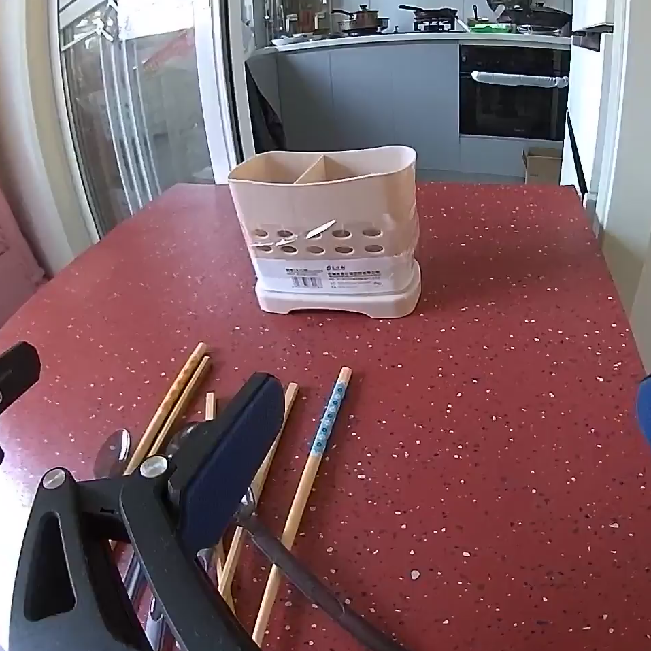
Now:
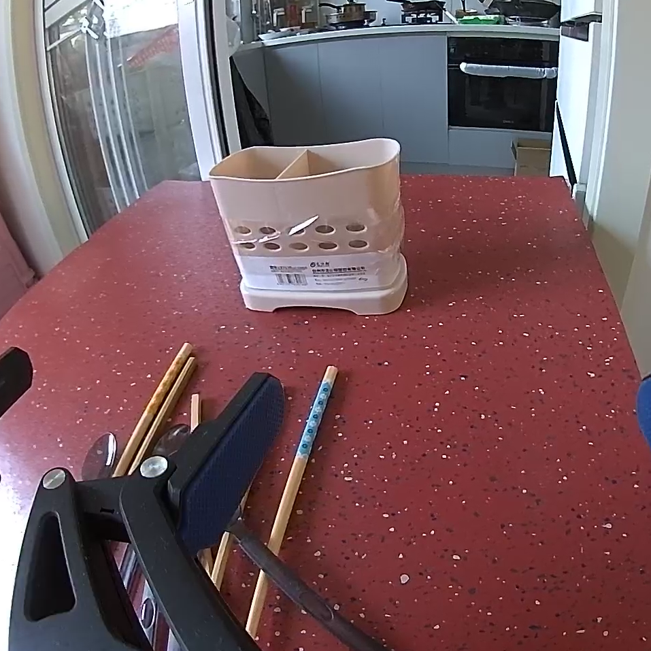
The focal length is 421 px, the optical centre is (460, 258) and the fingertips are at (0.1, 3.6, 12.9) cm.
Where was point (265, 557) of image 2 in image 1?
[278, 552]
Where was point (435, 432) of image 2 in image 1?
[447, 433]
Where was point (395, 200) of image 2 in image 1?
[411, 206]
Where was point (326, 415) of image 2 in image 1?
[340, 415]
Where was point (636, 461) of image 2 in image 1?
[643, 463]
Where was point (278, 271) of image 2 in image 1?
[294, 274]
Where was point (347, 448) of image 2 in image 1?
[360, 447]
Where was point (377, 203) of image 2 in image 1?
[393, 208]
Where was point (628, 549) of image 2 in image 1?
[634, 549]
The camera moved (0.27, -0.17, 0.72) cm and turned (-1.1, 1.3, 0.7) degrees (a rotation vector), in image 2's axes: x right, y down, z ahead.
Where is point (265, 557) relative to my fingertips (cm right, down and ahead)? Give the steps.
Same point in image 1: (278, 552)
Lens distortion: too large to triangulate
Depth by eye ≈ 15.1 cm
Right of the camera ≈ -9.6 cm
Down from the camera ≈ 14.7 cm
From the fingertips = (right, down, depth) - fingertips = (-9.6, 14.7, 15.1) - (0.1, 3.6, 12.9) = (-9.7, 11.1, 2.2) cm
Would closing now pinch that exact spot? no
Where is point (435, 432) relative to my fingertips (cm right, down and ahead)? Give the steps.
Same point in image 1: (447, 433)
Lens distortion: small
Corrected for the turn = (447, 433) rotated by (1.1, -1.3, -0.7) degrees = (440, 424)
Parallax in y = 424 - 432 = -8 px, too small to triangulate
Depth by eye ≈ 23.6 cm
Right of the camera ≈ -1.5 cm
Down from the camera ≈ 10.4 cm
From the fingertips = (right, down, depth) - fingertips = (-1.5, 10.4, 23.6) - (0.1, 3.6, 12.9) = (-1.6, 6.8, 10.7) cm
Would closing now pinch that exact spot? no
